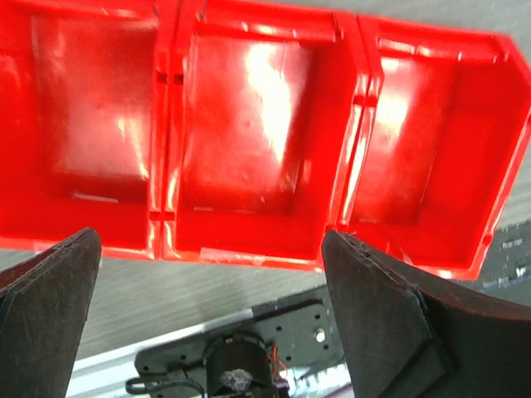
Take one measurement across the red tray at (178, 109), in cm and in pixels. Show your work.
Actual size ~ 17.9 cm
Edge pixels: (232, 263), (255, 2)
Apparent size = sqrt((255 - 232)**2 + (263 - 2)**2) = 262 px
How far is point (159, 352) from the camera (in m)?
0.380
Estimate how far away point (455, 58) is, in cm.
26.9
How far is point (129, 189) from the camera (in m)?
0.325
